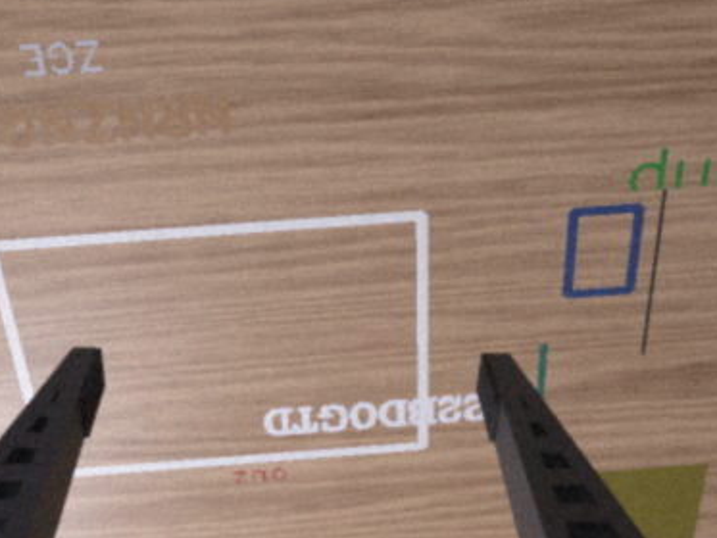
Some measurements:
At what distance from the camera does the point at 27,156 appear? Report lengths in millimetres. Leave out the unit.
254

At what distance from the camera does the point at 650,200 appear? Report lengths in millimetres. Leave out the unit.
279

At what distance from the camera does the point at 521,141 appear? Report lengths in millimetres. Leave out the unit.
265

At what distance from the camera does the point at 145,22 appear? Report lengths in millimetres. Leave out the unit.
236

